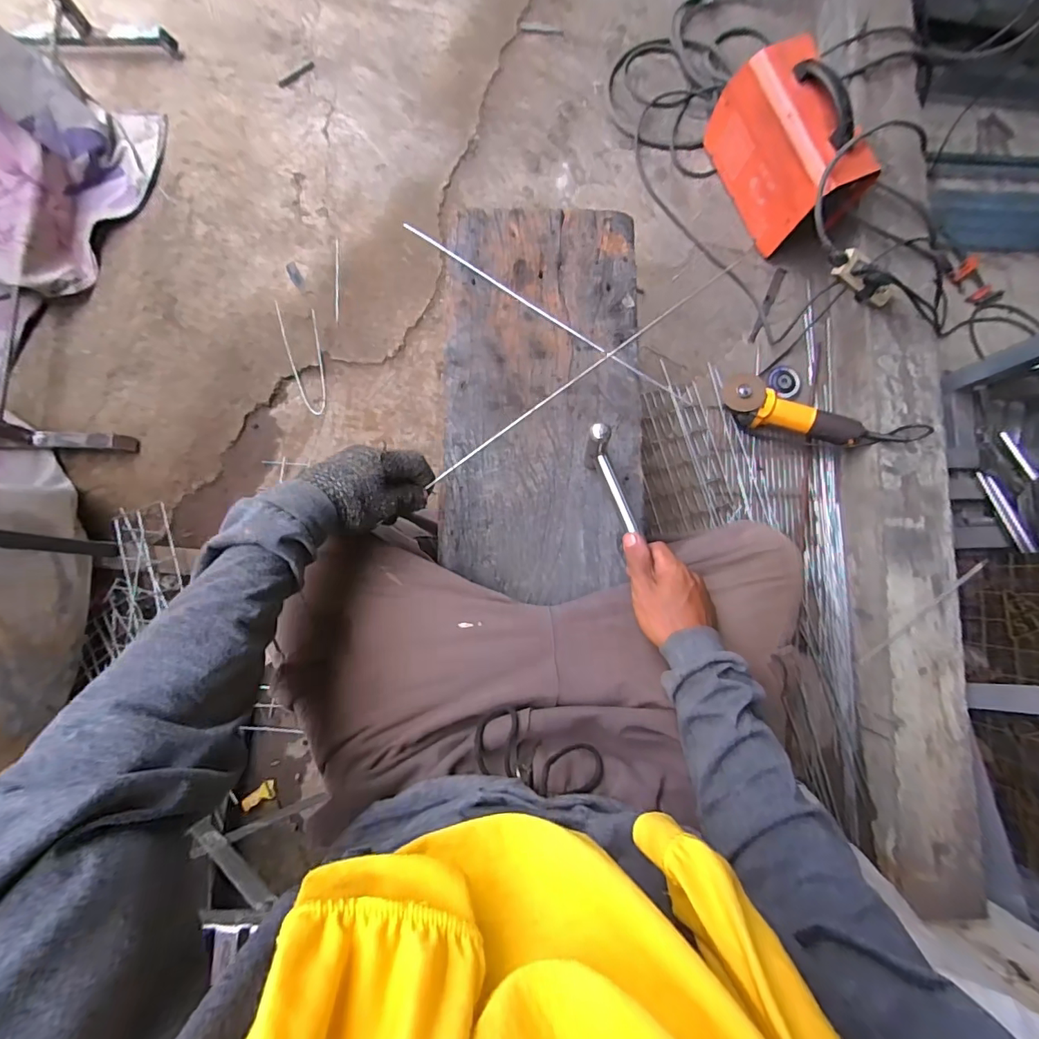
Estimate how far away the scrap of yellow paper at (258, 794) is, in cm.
87.9
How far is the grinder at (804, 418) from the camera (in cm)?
96.1
